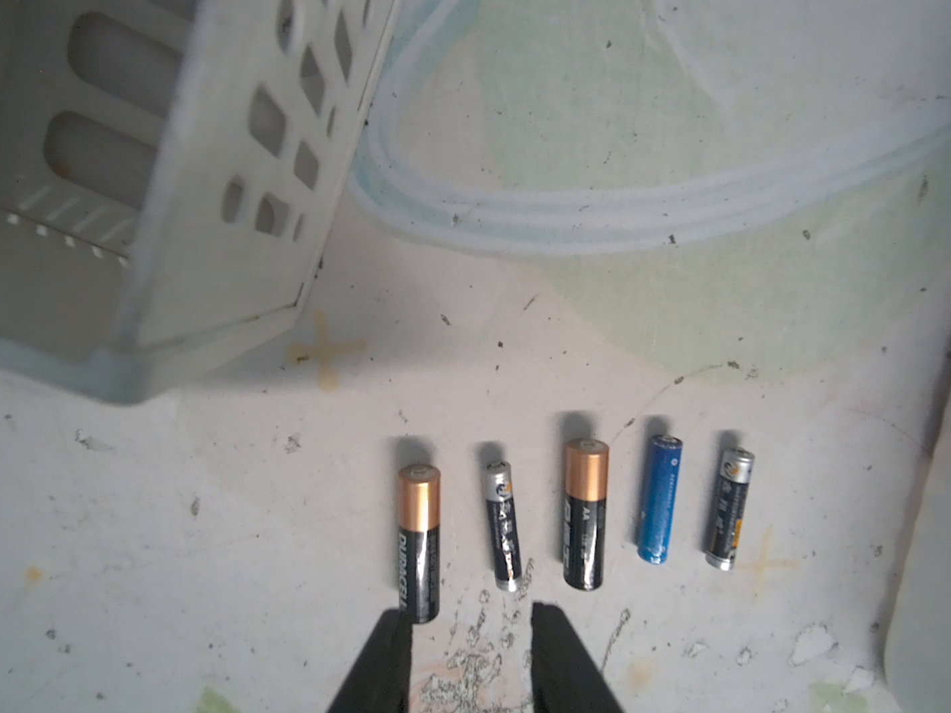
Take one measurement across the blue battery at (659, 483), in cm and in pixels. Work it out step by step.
Actual size ≈ 4.5 cm
Edge pixels: (650, 562), (666, 435)
Size in the image = √((666 - 650)² + (562 - 435)²) = 128 px
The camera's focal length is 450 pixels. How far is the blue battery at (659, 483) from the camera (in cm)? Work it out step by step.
Depth = focal length × actual size / size in the image = 450 × 4.5 / 128 = 15.8 cm
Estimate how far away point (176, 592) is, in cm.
14.8
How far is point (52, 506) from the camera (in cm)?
13.8
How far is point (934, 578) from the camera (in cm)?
17.0
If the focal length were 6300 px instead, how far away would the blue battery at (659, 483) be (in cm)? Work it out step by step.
Depth = focal length × actual size / size in the image = 6300 × 4.5 / 128 = 221.5 cm
